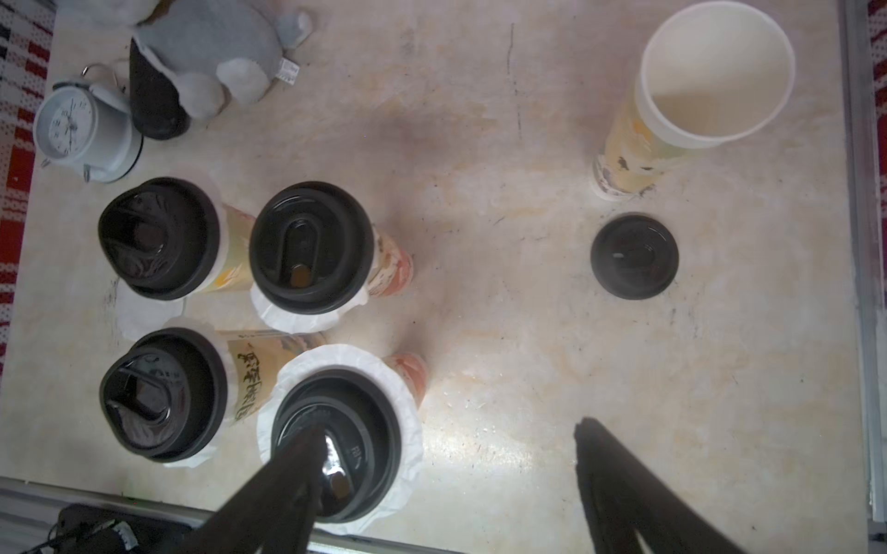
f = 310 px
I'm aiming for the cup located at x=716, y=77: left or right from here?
right
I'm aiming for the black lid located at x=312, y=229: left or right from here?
left
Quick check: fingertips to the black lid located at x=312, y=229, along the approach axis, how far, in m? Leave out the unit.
0.139
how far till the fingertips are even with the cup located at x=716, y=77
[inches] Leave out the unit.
7.0
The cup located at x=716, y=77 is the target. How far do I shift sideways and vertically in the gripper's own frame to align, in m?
right: 0.179 and up: 0.104
